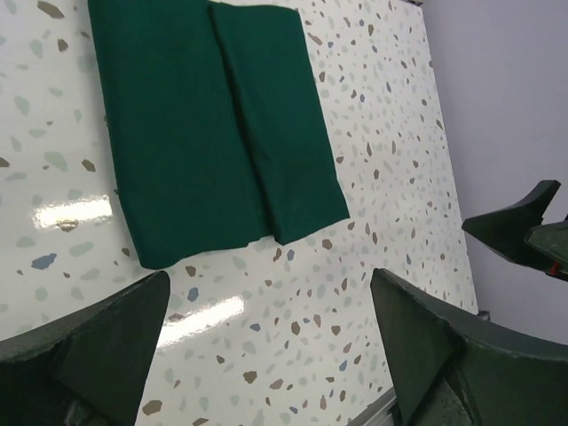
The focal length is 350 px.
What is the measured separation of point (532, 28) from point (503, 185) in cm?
30.2

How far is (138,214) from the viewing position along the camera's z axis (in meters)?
0.330

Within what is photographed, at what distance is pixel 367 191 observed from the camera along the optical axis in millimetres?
589

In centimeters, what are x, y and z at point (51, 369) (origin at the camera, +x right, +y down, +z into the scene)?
(-5.1, 3.3, 7.3)

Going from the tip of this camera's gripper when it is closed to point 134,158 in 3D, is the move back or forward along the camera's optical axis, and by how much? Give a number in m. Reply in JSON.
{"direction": "forward", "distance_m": 0.184}

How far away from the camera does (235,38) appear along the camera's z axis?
0.415 m

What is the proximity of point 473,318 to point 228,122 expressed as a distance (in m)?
0.361

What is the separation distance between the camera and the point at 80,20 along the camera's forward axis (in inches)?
13.41

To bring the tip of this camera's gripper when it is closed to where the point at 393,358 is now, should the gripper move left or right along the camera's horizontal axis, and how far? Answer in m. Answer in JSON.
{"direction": "right", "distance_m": 0.044}

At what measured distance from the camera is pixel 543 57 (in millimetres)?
642

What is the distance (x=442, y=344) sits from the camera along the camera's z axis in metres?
0.082

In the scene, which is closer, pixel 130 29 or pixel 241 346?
pixel 130 29

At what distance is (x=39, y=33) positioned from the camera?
0.319 metres

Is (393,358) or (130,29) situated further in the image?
(130,29)

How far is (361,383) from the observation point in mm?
538

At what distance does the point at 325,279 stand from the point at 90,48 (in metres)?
0.400

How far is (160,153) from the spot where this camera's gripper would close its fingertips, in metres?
0.250

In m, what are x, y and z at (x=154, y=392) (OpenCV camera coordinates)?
(-0.138, 0.181, 0.351)

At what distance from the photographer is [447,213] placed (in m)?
0.748

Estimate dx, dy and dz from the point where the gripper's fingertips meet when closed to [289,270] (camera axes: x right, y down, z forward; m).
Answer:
(0.008, 0.049, 0.324)

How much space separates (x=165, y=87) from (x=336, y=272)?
0.341 meters

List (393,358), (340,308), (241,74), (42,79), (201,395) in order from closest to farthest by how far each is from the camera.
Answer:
(393,358), (42,79), (201,395), (241,74), (340,308)

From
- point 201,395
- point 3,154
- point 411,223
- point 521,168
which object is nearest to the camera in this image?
point 3,154

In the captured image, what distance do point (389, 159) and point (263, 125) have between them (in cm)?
30.0

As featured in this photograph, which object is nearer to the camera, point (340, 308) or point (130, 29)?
point (130, 29)

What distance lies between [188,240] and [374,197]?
0.357m

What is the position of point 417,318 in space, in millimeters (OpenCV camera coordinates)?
(36, 29, 97)
